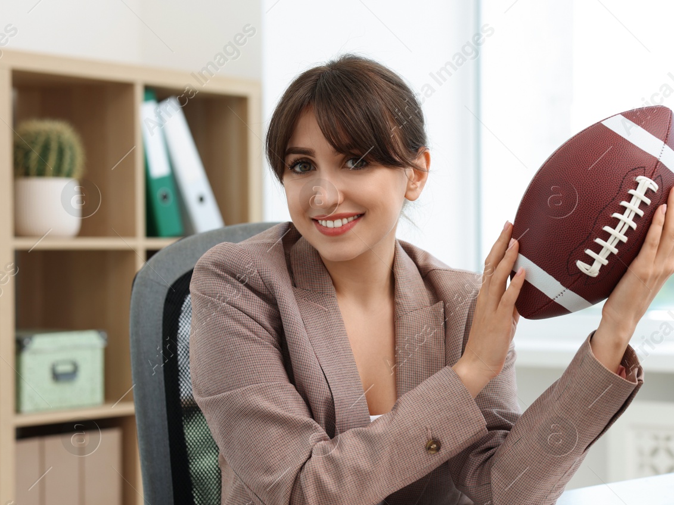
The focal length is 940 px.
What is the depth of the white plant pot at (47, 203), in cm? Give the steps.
Endpoints: (14, 205), (81, 205)
True span ~ 16.1 cm
Span in pixels = 81 - 14 = 67 px
Depth = focal length * true span / span in pixels = 940 * 16.1 / 67 = 225.9 cm
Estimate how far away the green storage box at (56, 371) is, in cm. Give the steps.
Endpoints: (16, 371), (103, 371)
True span ~ 21.6 cm
Span in pixels = 103 - 16 = 87 px
Depth = focal length * true span / span in pixels = 940 * 21.6 / 87 = 233.4 cm
